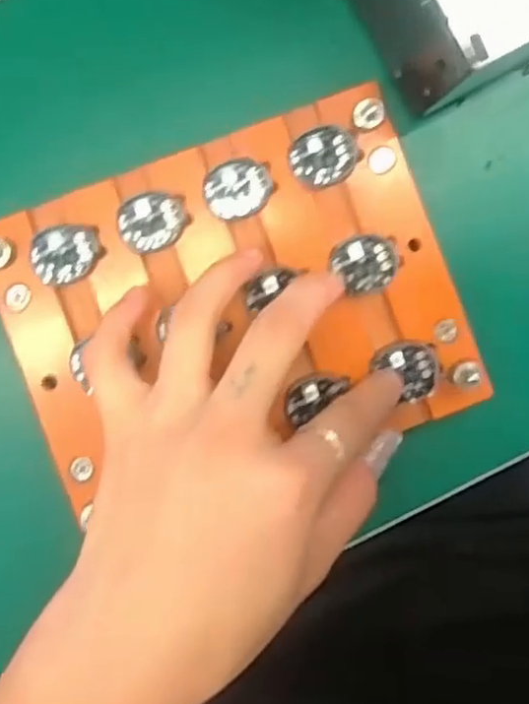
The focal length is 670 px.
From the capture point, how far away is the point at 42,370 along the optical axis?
11.63 inches

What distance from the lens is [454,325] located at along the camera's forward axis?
29.7 centimetres

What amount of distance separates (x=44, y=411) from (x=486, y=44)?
229 mm

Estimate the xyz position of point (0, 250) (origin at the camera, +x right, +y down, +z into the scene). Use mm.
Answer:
(-111, -43, 279)

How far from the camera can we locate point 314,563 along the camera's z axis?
25.4 centimetres

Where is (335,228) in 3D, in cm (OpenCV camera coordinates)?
(3.1, -5.5, 29.3)

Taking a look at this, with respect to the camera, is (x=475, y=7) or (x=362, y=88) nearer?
(x=475, y=7)

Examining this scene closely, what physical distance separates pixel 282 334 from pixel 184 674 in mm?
114

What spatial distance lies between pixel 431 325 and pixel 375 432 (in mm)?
61

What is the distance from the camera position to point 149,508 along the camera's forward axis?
9.01 inches

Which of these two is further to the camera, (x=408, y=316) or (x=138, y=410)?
(x=408, y=316)

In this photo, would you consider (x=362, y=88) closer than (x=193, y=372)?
No

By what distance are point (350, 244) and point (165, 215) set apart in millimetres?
82

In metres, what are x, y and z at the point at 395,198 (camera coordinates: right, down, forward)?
(0.058, -0.067, 0.289)

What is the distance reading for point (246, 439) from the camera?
0.229m

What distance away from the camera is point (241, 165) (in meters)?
0.284

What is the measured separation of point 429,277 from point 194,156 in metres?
0.116

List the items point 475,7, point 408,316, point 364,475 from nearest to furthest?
point 475,7
point 364,475
point 408,316

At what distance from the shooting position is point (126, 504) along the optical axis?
9.23 inches

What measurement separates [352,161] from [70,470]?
18.2 cm

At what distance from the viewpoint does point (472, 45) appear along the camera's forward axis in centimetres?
22.1

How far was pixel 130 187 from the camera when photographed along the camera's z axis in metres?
0.289

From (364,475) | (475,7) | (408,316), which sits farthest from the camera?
(408,316)
